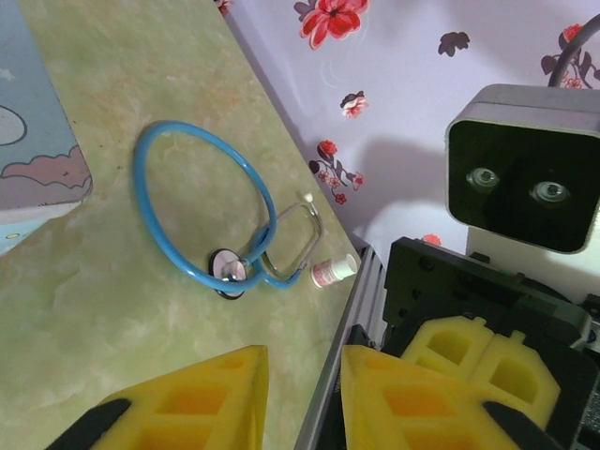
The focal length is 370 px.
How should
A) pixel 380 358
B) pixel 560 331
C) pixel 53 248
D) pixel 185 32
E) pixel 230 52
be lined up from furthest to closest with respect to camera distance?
pixel 230 52 > pixel 185 32 > pixel 53 248 > pixel 560 331 > pixel 380 358

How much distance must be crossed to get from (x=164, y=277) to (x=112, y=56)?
0.20 m

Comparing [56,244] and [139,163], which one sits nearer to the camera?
[56,244]

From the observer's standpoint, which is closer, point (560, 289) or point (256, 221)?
point (560, 289)

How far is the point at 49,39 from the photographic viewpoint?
0.27 m

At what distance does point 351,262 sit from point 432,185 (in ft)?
0.88

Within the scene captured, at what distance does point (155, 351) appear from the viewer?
24.1 cm

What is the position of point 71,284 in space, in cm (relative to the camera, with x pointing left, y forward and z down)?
(13.3, 21.3, 3.5)

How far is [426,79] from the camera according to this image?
56.0 centimetres

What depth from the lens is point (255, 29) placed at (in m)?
0.60

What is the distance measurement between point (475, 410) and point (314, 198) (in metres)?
0.50

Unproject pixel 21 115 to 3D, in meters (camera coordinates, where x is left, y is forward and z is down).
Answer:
(0.113, 0.148, -0.044)

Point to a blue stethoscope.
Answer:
(228, 270)

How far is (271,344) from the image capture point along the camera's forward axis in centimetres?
34.1

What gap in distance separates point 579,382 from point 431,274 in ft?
0.19

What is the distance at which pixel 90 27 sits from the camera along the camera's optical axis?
0.31m

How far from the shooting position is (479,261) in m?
0.14

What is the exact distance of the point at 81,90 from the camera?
27.3 centimetres
